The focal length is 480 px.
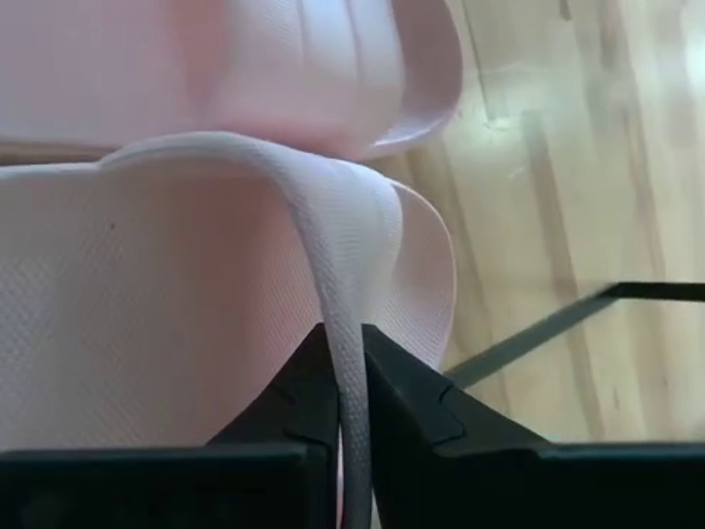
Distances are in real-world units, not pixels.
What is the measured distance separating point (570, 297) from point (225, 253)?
213mm

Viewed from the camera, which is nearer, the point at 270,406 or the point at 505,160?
the point at 270,406

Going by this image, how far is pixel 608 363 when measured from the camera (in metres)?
0.299

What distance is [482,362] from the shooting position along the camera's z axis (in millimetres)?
236

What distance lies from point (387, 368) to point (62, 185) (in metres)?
0.095

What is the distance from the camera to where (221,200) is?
0.130m

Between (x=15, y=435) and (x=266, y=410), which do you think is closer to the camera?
(x=266, y=410)

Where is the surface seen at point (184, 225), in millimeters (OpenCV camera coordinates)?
(-47, -11, 131)

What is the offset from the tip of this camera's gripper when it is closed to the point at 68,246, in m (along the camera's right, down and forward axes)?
(-0.075, -0.023, 0.010)

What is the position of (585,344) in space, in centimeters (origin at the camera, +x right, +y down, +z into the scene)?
(13.2, 4.6, 28.5)

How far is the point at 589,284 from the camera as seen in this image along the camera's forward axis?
289 mm

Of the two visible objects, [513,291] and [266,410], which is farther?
[513,291]

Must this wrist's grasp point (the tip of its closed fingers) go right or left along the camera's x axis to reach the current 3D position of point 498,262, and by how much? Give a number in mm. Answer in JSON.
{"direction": "right", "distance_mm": 70}

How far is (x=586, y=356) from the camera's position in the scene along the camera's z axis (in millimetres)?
286

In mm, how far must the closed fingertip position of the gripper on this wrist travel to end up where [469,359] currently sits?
136

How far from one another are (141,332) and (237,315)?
2.7 centimetres

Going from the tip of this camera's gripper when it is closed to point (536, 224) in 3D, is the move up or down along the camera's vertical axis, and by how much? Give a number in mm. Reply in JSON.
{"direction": "up", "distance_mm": 40}

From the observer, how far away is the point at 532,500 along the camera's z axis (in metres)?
0.039

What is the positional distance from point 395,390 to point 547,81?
0.248 meters

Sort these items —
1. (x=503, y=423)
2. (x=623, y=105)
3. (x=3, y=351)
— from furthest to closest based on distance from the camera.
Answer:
(x=623, y=105) → (x=3, y=351) → (x=503, y=423)

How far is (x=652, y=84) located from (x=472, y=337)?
236 millimetres

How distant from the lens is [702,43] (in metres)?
0.379

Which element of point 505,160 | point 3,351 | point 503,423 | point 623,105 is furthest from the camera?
point 623,105

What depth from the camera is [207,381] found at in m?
0.139

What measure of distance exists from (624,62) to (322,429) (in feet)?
1.126

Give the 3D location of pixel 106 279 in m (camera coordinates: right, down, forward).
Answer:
(-0.067, 0.004, 0.125)

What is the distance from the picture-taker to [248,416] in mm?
66
